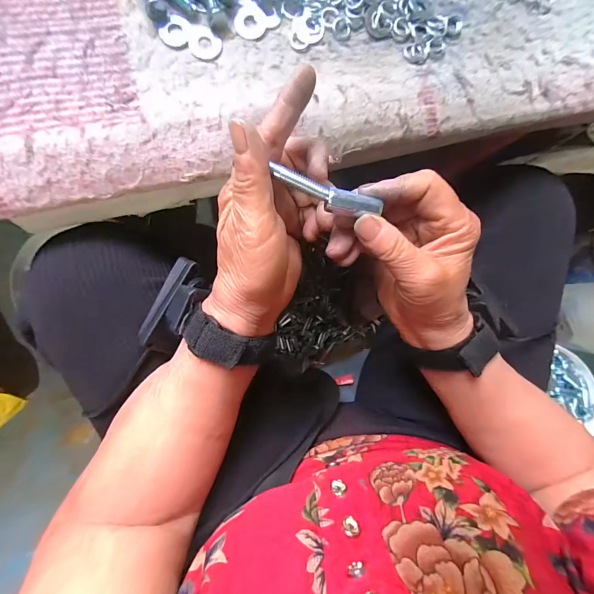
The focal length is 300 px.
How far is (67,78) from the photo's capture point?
0.632 ft

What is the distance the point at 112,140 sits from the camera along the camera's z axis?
193mm

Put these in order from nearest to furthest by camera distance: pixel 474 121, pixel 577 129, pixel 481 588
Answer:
1. pixel 481 588
2. pixel 474 121
3. pixel 577 129

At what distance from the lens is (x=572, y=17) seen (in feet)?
0.806

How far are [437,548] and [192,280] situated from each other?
9.16 inches

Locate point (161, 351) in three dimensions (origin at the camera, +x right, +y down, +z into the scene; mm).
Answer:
(-108, 43, 240)

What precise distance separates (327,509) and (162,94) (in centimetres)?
30.6

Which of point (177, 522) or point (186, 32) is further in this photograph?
point (177, 522)

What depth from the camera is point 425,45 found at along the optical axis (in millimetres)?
229

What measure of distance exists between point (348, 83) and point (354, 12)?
0.056m

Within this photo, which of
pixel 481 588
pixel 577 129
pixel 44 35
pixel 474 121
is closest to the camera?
pixel 481 588

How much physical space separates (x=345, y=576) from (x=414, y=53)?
0.359 m

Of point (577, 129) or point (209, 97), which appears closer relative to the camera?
point (209, 97)

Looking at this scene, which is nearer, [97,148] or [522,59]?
[97,148]

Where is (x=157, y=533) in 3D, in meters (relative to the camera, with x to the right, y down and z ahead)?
(-0.098, 0.166, 0.212)

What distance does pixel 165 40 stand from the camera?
7.99 inches

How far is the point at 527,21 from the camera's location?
0.792 feet

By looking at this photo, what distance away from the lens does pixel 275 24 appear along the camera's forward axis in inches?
8.41

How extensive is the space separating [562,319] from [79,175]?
855mm

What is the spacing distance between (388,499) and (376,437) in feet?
0.228

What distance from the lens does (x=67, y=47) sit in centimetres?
19.2

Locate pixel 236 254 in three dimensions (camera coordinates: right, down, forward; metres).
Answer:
(-0.035, -0.025, 0.175)

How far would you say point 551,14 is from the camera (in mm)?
243
